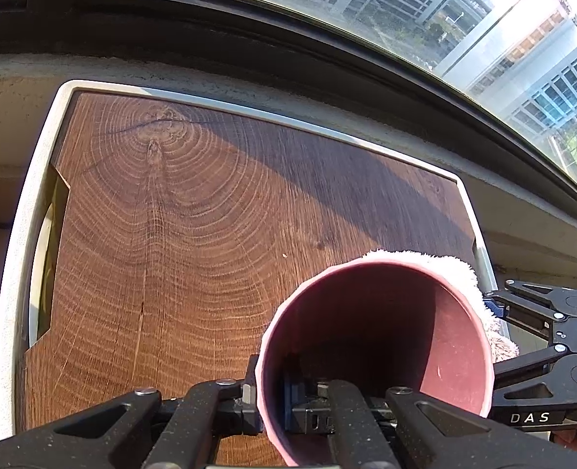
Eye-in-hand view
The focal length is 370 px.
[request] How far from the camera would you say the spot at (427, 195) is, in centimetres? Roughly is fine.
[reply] 34cm
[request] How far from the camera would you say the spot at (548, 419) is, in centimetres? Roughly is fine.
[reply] 13cm
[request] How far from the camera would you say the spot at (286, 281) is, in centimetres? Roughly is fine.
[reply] 22cm
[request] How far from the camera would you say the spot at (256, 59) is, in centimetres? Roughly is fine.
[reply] 31cm
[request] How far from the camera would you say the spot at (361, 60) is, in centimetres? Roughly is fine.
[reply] 34cm
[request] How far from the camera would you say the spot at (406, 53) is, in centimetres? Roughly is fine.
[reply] 39cm
